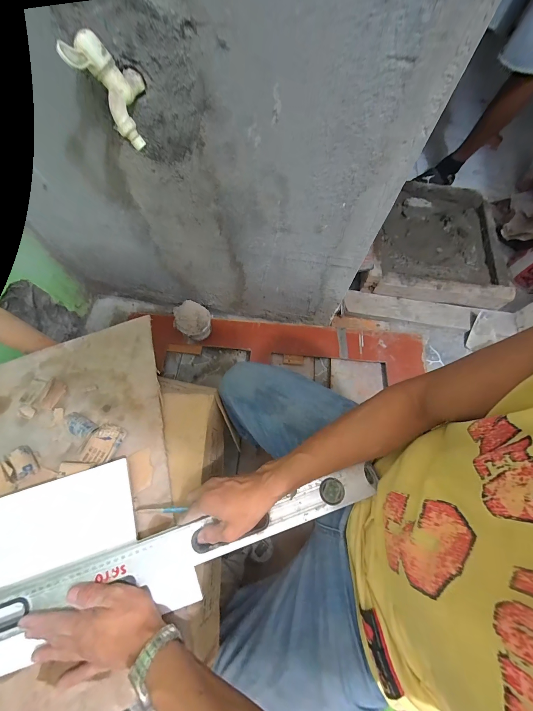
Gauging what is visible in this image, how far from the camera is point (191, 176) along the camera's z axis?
0.454 metres

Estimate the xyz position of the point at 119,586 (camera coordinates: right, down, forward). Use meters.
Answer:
(-0.191, 0.300, 0.346)

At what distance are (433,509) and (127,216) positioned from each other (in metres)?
0.692

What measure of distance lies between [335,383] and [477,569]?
58.4cm

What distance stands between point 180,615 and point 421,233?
44.50 inches

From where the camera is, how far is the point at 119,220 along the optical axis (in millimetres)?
562

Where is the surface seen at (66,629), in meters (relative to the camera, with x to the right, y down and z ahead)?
(-0.249, 0.340, 0.330)

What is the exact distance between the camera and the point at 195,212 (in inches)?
20.25

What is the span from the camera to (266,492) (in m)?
0.353

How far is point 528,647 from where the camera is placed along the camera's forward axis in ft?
0.495

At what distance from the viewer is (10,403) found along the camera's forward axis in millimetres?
499

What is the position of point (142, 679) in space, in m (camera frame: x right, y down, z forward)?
(-0.134, 0.351, 0.289)

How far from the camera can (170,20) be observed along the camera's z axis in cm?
29.8

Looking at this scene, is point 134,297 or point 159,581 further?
point 134,297

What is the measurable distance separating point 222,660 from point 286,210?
0.776m

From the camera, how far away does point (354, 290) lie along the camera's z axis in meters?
0.856

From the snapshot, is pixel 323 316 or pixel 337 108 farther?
pixel 323 316

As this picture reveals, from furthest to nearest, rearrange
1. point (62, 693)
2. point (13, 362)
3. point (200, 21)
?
point (13, 362) > point (62, 693) > point (200, 21)

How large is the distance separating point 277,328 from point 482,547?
0.645 meters

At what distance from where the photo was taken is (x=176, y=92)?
0.350m

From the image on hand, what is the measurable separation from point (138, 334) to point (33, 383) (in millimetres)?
200

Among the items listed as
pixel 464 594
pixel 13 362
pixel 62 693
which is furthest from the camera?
pixel 13 362

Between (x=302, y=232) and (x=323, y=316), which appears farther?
(x=323, y=316)
